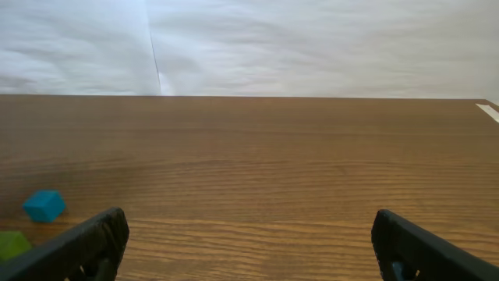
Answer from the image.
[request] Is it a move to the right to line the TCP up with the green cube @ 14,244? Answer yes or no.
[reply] No
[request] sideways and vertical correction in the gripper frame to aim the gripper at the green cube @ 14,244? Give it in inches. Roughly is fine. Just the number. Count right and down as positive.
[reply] -9, 5
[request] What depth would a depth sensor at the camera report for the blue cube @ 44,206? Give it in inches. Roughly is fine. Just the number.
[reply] 12
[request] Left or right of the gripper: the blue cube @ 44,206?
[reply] left
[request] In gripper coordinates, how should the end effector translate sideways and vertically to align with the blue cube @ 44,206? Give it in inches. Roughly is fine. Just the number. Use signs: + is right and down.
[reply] -10, 5
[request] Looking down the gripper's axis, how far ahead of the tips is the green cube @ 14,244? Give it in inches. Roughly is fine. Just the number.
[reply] 4
